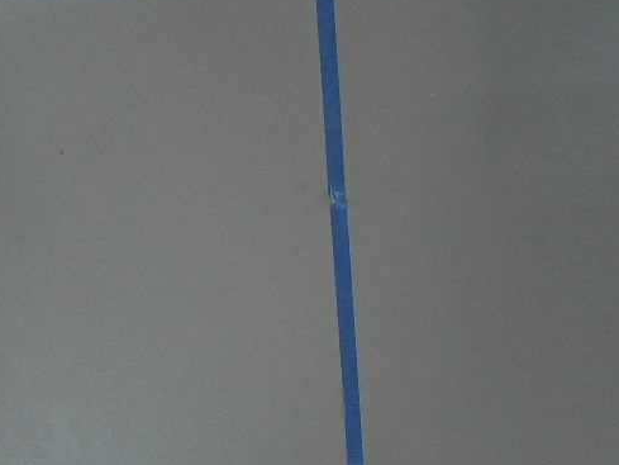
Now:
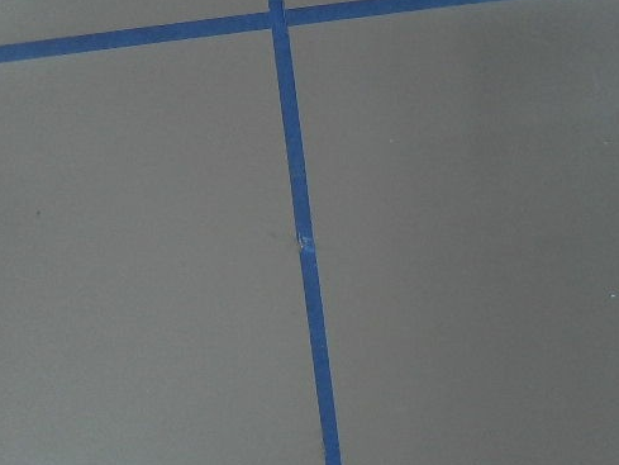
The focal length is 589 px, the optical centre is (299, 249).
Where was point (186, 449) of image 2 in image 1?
[204, 402]
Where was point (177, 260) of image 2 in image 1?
[203, 209]
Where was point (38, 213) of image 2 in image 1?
[62, 153]
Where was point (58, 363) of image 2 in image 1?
[77, 308]
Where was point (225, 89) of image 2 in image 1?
[262, 31]
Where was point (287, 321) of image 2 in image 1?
[314, 277]
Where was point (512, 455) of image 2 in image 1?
[535, 426]
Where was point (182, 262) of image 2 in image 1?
[209, 212]
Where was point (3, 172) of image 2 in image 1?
[26, 108]
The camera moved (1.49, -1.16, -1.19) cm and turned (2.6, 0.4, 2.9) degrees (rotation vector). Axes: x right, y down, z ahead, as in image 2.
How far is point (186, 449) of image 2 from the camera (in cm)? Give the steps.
Match in image 1: (204, 402)
Lens distortion: small
Without the rotation = (204, 402) rotated by (-2.6, -0.4, -2.9) degrees = (207, 436)
Disparity in x = 207 − 186 = 21 px
Pixels from centre = 207 − 299 = -92 px
Depth = (focal length × move right − pixels from centre × move ahead) / disparity = (589 × 1.49 − (-92) × (-1.19)) / 21 = (877.61 − 109.48) / 21 = 768.13 / 21 = 36.6 cm
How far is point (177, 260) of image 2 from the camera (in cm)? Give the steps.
Match in image 1: (203, 209)
Lens distortion: small
Without the rotation = (203, 209) rotated by (-2.6, -0.4, -2.9) degrees = (198, 241)
Disparity in x = 198 − 177 = 21 px
Pixels from centre = 198 − 299 = -101 px
Depth = (focal length × move right − pixels from centre × move ahead) / disparity = (589 × 1.49 − (-101) × (-1.19)) / 21 = (877.61 − 120.19) / 21 = 757.42 / 21 = 36.1 cm
